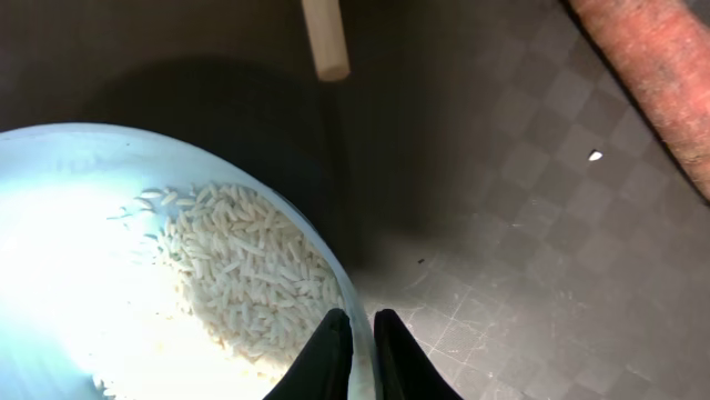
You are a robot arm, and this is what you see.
From the fingertips, the distance to the carrot comes to 10.7 cm.
